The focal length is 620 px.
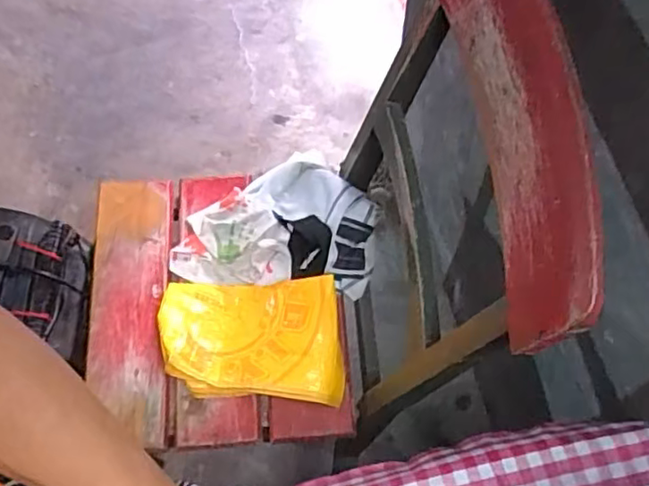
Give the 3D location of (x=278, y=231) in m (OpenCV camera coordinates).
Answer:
(-0.067, -0.016, 0.898)

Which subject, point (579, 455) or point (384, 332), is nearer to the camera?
point (579, 455)

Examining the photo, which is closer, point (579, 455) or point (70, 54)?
point (579, 455)

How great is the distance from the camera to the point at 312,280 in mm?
846

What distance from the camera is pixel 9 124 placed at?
1.53m

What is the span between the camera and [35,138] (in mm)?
1502

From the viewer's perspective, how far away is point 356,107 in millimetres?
1451

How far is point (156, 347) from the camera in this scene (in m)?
0.86

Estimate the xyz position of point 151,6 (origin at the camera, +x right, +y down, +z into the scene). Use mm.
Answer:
(-452, -618, 1619)

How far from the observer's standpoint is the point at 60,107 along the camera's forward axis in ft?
5.05

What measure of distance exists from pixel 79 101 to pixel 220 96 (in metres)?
0.36

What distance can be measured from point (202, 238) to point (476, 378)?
601mm

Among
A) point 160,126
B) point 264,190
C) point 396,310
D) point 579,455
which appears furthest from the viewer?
point 160,126

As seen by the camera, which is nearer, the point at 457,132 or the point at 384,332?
the point at 457,132

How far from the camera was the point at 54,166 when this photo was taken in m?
1.45

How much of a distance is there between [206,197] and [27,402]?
639mm

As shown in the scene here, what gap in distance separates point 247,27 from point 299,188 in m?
0.84

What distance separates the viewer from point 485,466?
55.1 centimetres

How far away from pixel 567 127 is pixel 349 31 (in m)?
1.21

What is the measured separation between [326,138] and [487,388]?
0.66 metres

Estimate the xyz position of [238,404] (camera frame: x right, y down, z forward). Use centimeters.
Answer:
(-11.6, 21.7, 83.1)

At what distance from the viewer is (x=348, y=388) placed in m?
0.86

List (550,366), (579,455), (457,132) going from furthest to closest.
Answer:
(457,132) > (550,366) > (579,455)
